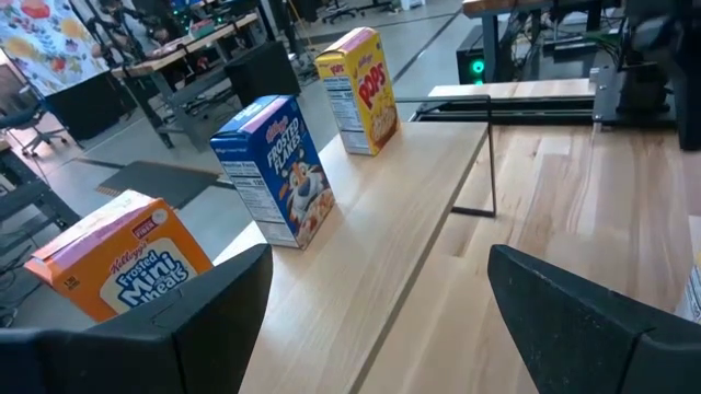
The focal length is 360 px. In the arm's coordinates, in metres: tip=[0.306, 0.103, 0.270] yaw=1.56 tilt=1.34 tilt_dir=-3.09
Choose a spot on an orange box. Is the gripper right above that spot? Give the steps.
Orange box: at (127, 253)
Spot straight below the gripper: below the image
Error right in the image ≈ -0.158 m
Error up in the image ≈ 0.076 m
Image right, in the arm's axes = (cos(yaw), sin(yaw)) = (cos(1.56), sin(1.56)) = (0.011, 1.000)
Image up, in the arm's axes = (-sin(yaw), cos(yaw)) = (-1.000, 0.011)
Move = error right × image right + error up × image up = -0.158 × (0.011, 1.000) + 0.076 × (-1.000, 0.011) = (-0.078, -0.157) m
Goal = tip + move = (0.306, 0.103) + (-0.078, -0.157) = (0.228, -0.054) m
Distance to move = √((-0.078)² + (-0.157)²) = 0.175 m
Lined up (within 0.02 m)? 0.175 ≥ 0.02, so no
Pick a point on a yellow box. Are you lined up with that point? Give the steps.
Yellow box: at (352, 66)
Spot straight below the gripper: below the image
Error right in the image ≈ -0.013 m
Error up in the image ≈ 0.297 m
Image right, in the arm's axes = (cos(yaw), sin(yaw)) = (cos(1.56), sin(1.56)) = (0.011, 1.000)
Image up, in the arm's axes = (-sin(yaw), cos(yaw)) = (-1.000, 0.011)
Move = error right × image right + error up × image up = -0.013 × (0.011, 1.000) + 0.297 × (-1.000, 0.011) = (-0.297, -0.010) m
Goal = tip + move = (0.306, 0.103) + (-0.297, -0.010) = (0.009, 0.093) m
Distance to move = √((-0.297)² + (-0.010)²) = 0.297 m
Lined up (within 0.02 m)? 0.297 ≥ 0.02, so no
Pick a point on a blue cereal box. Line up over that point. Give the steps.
Blue cereal box: at (261, 142)
Spot straight below the gripper: below the image
Error right in the image ≈ -0.087 m
Error up in the image ≈ 0.167 m
Image right, in the arm's axes = (cos(yaw), sin(yaw)) = (cos(1.56), sin(1.56)) = (0.011, 1.000)
Image up, in the arm's axes = (-sin(yaw), cos(yaw)) = (-1.000, 0.011)
Move = error right × image right + error up × image up = -0.087 × (0.011, 1.000) + 0.167 × (-1.000, 0.011) = (-0.168, -0.085) m
Goal = tip + move = (0.306, 0.103) + (-0.168, -0.085) = (0.138, 0.018) m
Distance to move = √((-0.168)² + (-0.085)²) = 0.188 m
Lined up to begin with (within 0.02 m)? 0.188 ≥ 0.02, so no
